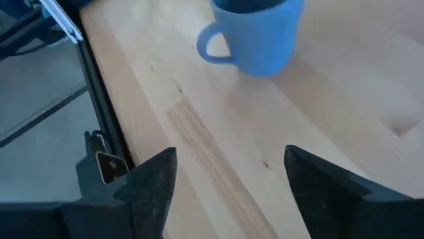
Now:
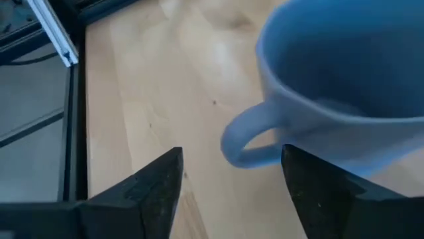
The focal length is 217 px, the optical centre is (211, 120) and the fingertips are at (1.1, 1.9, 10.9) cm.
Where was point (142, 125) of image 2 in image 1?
[146, 70]
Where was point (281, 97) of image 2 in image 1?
[222, 16]
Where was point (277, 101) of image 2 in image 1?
[221, 19]
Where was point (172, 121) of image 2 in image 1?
[167, 63]
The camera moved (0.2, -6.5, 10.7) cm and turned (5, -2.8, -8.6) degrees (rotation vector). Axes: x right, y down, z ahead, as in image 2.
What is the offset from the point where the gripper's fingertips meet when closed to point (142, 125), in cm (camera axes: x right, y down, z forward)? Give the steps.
Same point in image 1: (146, 70)
Lens distortion: small
Without the rotation = (146, 70) rotated by (-5, 2.8, 8.6) degrees = (165, 82)
Shift in y = 82 - 125 = -43 px
Pixels from centre = 82 - 120 = -38 px
Depth = (focal length × move down - pixels from centre × move ahead) / shift = (217 × (-6.5) - (-38) × 10.7) / (-43) = (-1410.5 - (-406.6)) / (-43) = -1003.9 / (-43) = 23.3 cm
Right of the camera = (x - centre x) × depth / focal length = (142 - 211) × 23.3 / 217 = -7.4 cm
Down from the camera = (y - centre y) × depth / focal length = (125 - 120) × 23.3 / 217 = 0.5 cm
Offset = (right, down, depth) - fingertips = (-7.4, 0.5, 23.3) - (1.1, 1.9, 10.9) = (-8.5, -1.4, 12.4) cm
Would closing now pinch that exact spot? no
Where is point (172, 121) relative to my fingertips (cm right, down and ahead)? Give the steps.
Same point in image 1: (167, 63)
Lens distortion: small
Without the rotation = (167, 63) rotated by (-5, 2.8, 8.6) degrees = (186, 78)
Shift in y = 78 - 121 = -43 px
Pixels from centre = 78 - 120 = -42 px
Depth = (focal length × move down - pixels from centre × move ahead) / shift = (217 × (-6.5) - (-42) × 10.7) / (-43) = (-1410.5 - (-449.4)) / (-43) = -961.1 / (-43) = 22.4 cm
Right of the camera = (x - centre x) × depth / focal length = (172 - 211) × 22.4 / 217 = -4.0 cm
Down from the camera = (y - centre y) × depth / focal length = (121 - 120) × 22.4 / 217 = 0.1 cm
Offset = (right, down, depth) - fingertips = (-4.0, 0.1, 22.4) - (1.1, 1.9, 10.9) = (-5.1, -1.8, 11.5) cm
Would closing now pinch that exact spot? no
